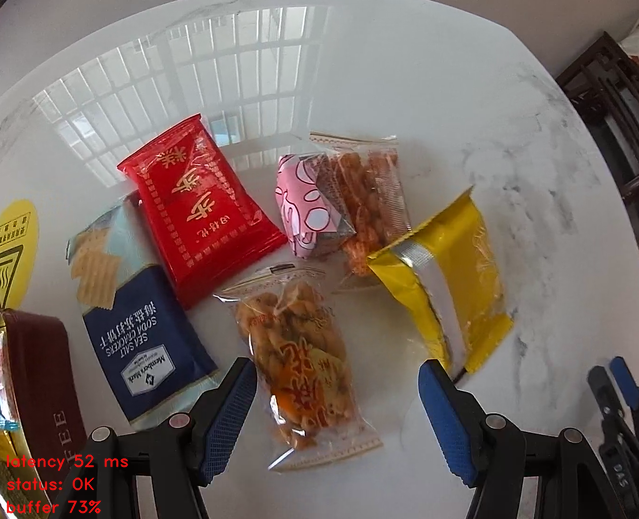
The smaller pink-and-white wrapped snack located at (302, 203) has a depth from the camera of 128 mm.
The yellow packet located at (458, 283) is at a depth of 129 mm.
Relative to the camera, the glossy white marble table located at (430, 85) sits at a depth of 212 mm.
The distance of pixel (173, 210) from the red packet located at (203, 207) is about 17 mm.
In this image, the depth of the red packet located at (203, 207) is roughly 140 mm.
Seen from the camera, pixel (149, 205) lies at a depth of 135 mm.
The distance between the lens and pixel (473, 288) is 134 mm.
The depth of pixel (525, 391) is 148 mm.
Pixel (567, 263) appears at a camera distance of 183 mm.
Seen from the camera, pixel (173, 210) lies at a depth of 137 mm.
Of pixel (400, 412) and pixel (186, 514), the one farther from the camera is pixel (400, 412).
